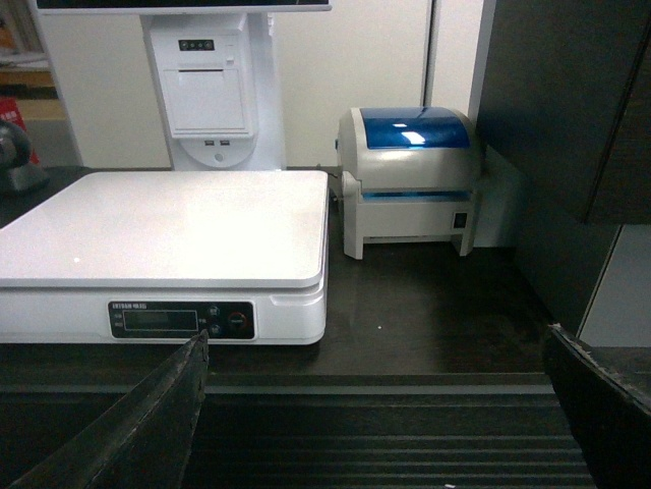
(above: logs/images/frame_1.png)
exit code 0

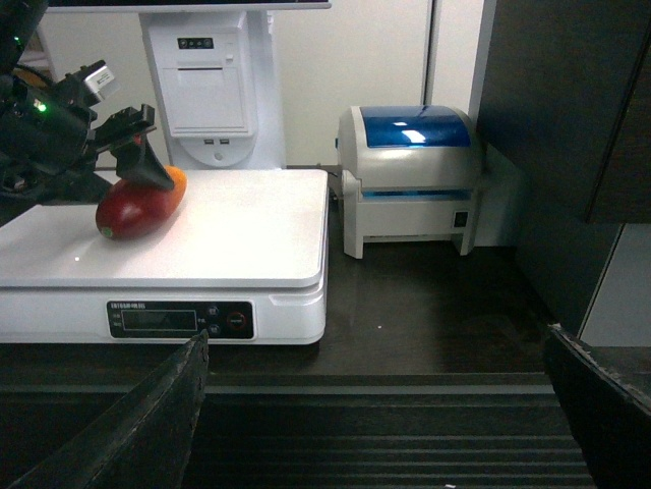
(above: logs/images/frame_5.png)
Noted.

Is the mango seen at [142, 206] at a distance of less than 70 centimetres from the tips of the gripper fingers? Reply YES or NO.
YES
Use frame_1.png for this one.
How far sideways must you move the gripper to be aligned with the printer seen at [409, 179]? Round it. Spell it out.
right: eight centimetres
